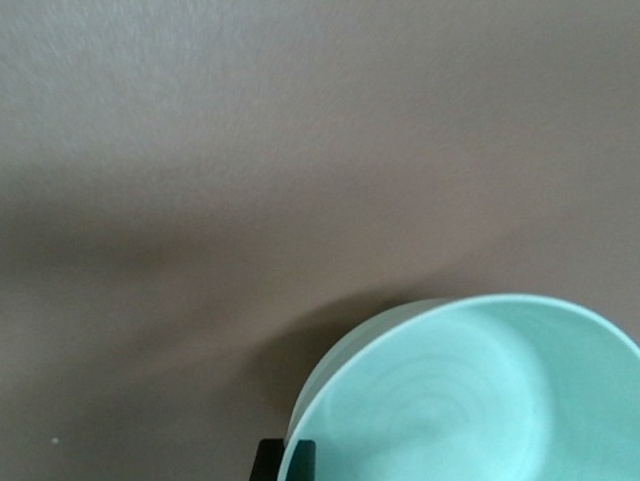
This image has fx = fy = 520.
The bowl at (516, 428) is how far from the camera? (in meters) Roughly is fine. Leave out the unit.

0.18

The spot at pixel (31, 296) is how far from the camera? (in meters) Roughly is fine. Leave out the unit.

0.15

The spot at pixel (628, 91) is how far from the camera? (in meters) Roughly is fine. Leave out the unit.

0.20

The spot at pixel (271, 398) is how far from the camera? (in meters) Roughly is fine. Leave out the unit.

0.18

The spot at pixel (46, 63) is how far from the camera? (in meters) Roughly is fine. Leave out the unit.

0.14

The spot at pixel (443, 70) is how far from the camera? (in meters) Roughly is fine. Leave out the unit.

0.17

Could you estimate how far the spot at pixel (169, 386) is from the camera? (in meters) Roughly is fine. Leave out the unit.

0.17

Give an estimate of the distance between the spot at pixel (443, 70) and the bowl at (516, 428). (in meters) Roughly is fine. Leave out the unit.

0.13

